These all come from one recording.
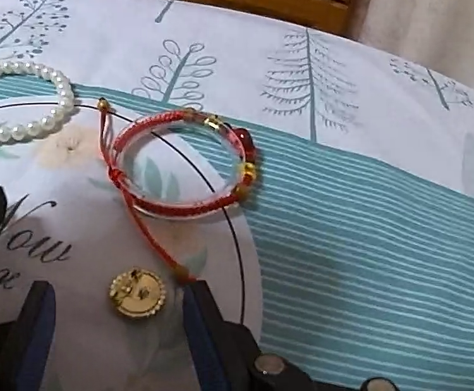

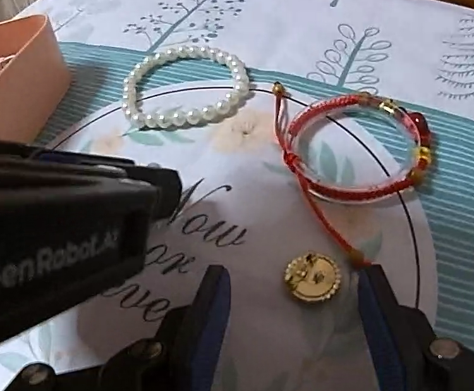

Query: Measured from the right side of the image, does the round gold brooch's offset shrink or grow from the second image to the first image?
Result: grow
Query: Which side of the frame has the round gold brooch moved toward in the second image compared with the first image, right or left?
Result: right
